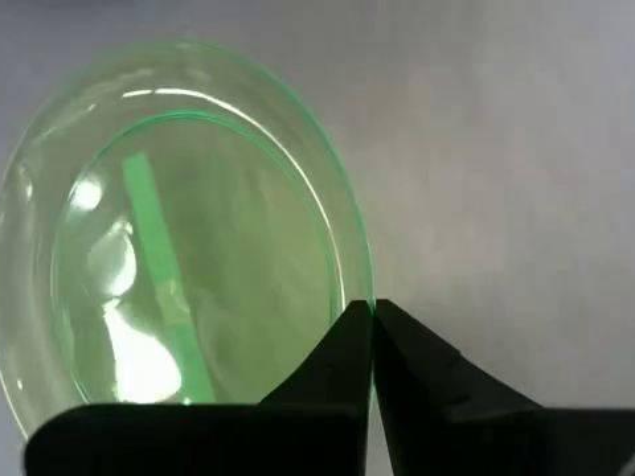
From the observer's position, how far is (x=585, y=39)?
0.139 meters

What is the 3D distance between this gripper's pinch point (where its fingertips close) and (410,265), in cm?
3.9

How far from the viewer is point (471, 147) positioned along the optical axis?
14.3 centimetres

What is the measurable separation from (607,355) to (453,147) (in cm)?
7.9

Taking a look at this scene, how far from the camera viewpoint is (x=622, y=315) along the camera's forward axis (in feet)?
0.397

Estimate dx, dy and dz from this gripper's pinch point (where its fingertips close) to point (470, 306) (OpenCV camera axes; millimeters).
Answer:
(36, 1, 25)

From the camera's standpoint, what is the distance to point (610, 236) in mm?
126

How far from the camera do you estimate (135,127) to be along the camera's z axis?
0.180 metres

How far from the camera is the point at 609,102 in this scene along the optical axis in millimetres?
133

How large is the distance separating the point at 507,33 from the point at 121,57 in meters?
0.162

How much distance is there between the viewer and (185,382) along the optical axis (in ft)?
0.518

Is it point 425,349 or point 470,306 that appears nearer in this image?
point 425,349

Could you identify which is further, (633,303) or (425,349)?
(633,303)

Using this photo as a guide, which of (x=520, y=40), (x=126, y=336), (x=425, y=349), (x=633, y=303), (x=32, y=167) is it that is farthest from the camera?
(x=32, y=167)

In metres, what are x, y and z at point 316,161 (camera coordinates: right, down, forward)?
(0.000, -0.028, 0.158)

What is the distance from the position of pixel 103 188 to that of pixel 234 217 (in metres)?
0.062

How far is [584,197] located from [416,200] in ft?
0.169

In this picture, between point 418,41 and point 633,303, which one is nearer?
point 633,303

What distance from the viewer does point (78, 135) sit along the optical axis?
19.2cm

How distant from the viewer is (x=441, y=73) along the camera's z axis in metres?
0.151

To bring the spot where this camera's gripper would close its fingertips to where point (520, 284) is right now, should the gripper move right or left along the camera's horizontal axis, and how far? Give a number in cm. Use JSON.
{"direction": "right", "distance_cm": 5.0}

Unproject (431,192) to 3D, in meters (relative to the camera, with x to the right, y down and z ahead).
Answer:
(0.039, -0.015, 0.144)

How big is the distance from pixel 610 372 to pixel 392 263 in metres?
0.070

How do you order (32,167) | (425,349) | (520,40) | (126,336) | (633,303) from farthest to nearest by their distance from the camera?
(32,167)
(126,336)
(520,40)
(633,303)
(425,349)

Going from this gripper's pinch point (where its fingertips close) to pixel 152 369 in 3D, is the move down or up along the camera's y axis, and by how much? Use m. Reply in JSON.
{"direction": "down", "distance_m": 0.030}

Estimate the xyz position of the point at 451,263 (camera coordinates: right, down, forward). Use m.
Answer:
(0.044, 0.008, 0.138)

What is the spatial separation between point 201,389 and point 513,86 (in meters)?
0.152
